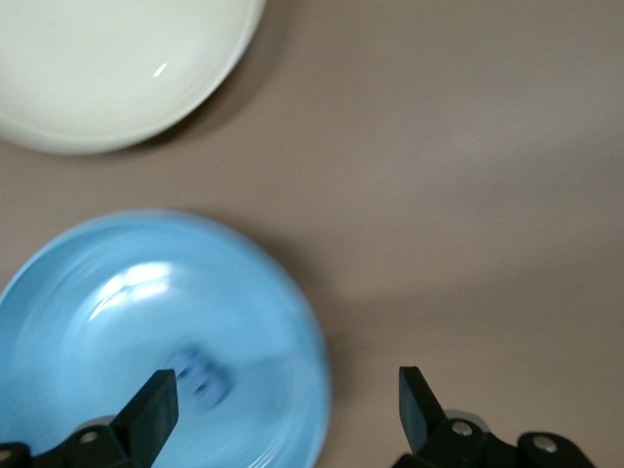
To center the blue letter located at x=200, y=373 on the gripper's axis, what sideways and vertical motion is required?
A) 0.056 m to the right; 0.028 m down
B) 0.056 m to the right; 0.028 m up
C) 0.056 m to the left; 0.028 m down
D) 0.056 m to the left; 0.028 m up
C
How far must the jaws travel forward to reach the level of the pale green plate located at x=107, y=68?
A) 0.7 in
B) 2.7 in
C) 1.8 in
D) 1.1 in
B
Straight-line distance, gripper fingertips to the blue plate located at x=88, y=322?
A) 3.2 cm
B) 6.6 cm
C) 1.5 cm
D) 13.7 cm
D
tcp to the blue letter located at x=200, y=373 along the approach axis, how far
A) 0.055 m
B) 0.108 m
A
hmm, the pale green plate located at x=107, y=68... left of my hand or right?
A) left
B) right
A
